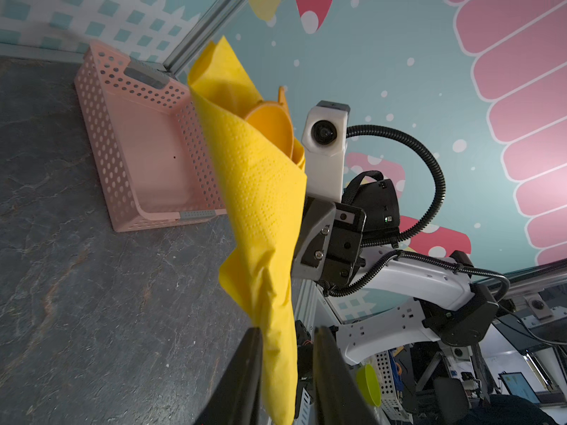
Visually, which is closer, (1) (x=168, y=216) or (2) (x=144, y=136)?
(1) (x=168, y=216)

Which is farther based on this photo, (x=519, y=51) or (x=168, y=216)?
(x=519, y=51)

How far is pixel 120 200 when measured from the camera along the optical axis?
0.35 metres

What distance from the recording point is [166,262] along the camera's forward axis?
42.4 cm

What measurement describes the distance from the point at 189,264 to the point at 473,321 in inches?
18.72

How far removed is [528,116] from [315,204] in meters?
0.66

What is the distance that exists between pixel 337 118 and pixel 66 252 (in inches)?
14.53

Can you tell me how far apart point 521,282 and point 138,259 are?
963 mm

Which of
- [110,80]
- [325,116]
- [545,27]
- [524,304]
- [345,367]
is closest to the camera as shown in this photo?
[345,367]

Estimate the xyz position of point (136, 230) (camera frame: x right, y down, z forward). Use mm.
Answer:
(-245, 27, 402)

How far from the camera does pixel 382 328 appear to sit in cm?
45.7

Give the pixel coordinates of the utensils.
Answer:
[270, 124]

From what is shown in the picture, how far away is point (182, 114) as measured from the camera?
55.7 centimetres

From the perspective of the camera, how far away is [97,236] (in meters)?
0.35

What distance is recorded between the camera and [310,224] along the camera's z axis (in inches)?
7.04

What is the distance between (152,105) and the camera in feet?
1.72

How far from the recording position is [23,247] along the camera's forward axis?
284 mm

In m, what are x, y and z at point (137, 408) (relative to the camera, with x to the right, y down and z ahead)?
(-0.187, 0.235, 0.315)
